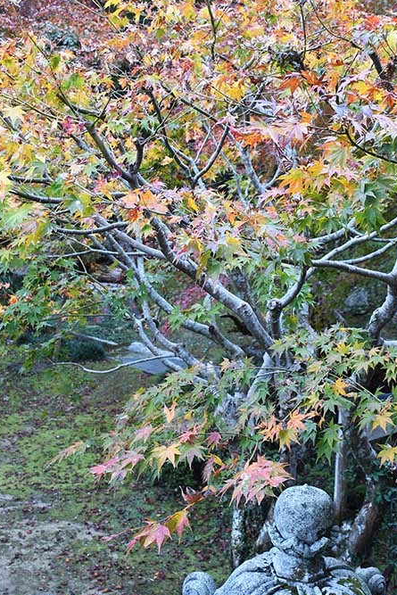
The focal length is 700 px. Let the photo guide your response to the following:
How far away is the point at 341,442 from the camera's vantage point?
13.4 ft

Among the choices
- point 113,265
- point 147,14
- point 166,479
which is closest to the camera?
point 147,14

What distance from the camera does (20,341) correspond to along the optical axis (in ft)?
44.5

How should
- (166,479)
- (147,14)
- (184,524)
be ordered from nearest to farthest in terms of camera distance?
(184,524) → (147,14) → (166,479)

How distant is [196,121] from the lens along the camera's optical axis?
16.9 ft

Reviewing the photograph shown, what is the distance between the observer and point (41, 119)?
4.46 metres

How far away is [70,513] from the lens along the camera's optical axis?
8.16 metres

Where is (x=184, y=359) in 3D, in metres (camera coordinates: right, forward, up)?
(-0.10, 5.29, -0.45)

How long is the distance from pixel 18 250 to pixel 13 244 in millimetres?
193

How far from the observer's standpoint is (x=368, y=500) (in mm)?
4870

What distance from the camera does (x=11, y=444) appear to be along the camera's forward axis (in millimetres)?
9798

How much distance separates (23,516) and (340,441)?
16.9 ft

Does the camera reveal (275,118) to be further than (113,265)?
No

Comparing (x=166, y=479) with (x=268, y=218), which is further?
(x=166, y=479)

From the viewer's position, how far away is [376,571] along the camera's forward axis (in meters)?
2.64

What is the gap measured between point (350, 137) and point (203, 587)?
1995 millimetres

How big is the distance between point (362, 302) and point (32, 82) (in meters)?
5.85

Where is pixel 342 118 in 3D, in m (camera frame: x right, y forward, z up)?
(0.67, 3.20, 0.84)

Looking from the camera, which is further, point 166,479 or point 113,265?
point 166,479

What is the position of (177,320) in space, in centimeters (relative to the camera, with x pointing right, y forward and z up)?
(-14, 509, -16)

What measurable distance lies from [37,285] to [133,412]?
5.79 ft

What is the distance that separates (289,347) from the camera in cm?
418

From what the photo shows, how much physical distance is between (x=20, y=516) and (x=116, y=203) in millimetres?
5355
